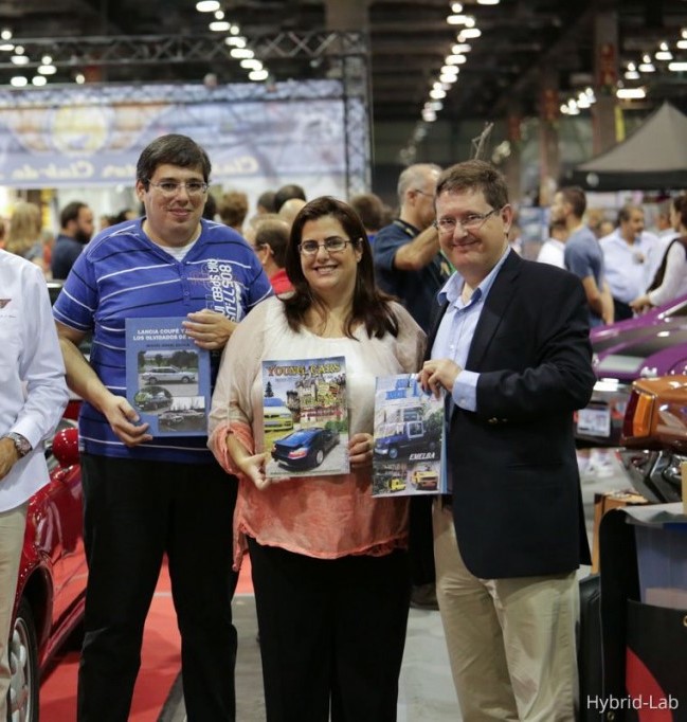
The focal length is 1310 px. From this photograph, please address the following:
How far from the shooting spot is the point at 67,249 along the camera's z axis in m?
11.1

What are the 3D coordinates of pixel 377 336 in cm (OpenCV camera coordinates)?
(9, -7, 347)

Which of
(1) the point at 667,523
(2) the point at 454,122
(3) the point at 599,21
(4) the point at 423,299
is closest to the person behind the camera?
(1) the point at 667,523

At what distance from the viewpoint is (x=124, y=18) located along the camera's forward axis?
28.6 meters

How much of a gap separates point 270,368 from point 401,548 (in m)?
0.62

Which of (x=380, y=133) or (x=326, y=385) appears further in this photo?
(x=380, y=133)

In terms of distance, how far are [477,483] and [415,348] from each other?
0.47 metres

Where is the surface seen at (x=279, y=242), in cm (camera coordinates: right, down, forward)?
(-29, -53, 593)

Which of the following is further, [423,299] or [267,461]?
[423,299]

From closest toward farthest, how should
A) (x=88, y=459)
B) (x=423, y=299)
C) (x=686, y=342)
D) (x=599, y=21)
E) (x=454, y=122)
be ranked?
(x=88, y=459), (x=423, y=299), (x=686, y=342), (x=599, y=21), (x=454, y=122)

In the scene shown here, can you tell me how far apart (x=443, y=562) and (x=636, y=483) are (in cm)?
196

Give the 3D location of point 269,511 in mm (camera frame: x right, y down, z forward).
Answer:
(-195, 397, 3451)

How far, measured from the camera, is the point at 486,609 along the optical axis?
3.44 metres

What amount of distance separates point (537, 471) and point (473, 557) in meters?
0.27

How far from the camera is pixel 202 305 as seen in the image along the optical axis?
3.81 metres

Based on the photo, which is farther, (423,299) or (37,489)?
(423,299)

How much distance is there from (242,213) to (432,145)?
46389mm

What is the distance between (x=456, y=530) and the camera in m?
3.30

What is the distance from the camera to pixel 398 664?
11.7 ft

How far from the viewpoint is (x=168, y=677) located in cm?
529

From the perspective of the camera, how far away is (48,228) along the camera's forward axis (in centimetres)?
2138

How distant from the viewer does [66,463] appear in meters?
4.65

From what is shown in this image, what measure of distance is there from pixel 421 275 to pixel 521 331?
9.13 ft
